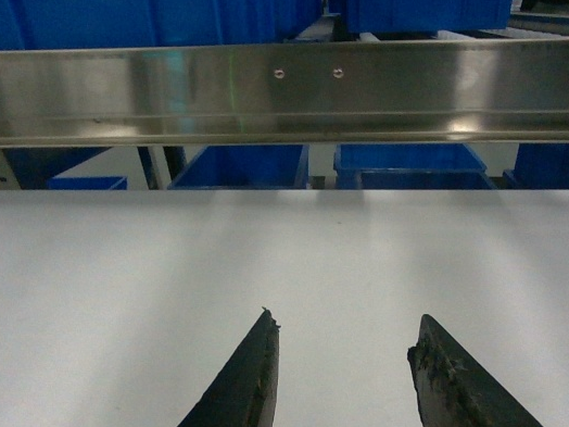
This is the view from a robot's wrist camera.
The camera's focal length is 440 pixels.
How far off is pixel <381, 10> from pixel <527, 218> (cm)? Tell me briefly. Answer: Close to 56.4 cm.
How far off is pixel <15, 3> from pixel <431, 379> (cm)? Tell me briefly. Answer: Close to 51.0 cm.
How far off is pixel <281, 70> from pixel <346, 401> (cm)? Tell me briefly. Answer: Close to 29.9 cm.
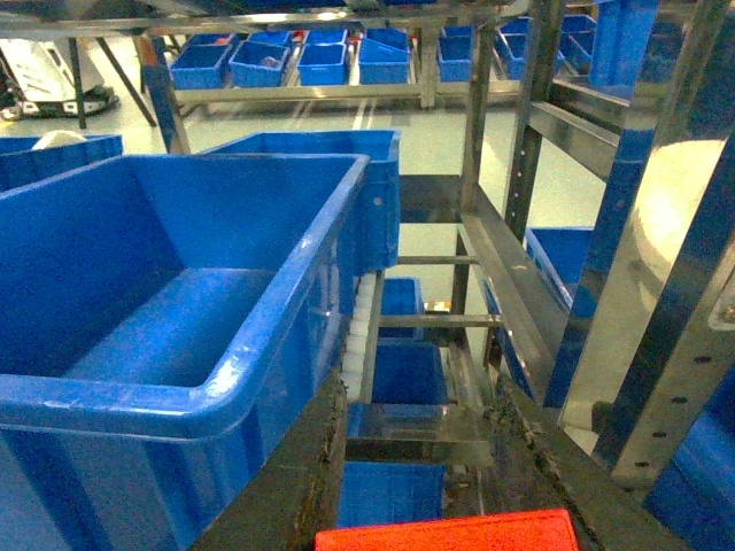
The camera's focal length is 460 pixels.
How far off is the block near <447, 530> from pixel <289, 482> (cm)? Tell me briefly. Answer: Close to 2.4 cm.
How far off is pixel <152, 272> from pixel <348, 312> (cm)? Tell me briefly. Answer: Close to 31.7 cm.
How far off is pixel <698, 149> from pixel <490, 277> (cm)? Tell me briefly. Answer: Close to 47.4 cm.
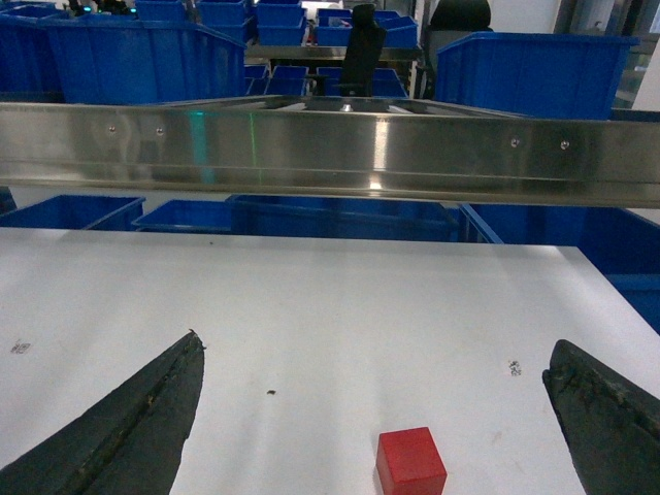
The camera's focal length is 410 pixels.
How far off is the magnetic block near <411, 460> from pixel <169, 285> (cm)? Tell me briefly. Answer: Close to 34.5 cm.
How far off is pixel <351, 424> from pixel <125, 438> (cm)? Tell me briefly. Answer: Close to 28.1 cm.
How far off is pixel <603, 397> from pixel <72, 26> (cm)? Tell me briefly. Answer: Close to 112.9 cm.
